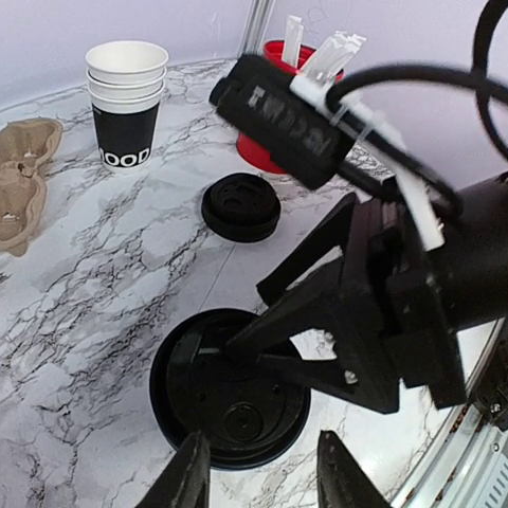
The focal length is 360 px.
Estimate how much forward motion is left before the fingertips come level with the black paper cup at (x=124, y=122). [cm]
Approx. 30.9 centimeters.
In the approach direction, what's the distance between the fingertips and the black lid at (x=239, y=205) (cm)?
Approx. 30.9 centimeters.
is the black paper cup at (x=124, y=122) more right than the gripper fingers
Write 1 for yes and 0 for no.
0
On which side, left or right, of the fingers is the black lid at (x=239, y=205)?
Left.
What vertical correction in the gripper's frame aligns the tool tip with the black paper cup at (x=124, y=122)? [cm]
7.8 centimeters up.
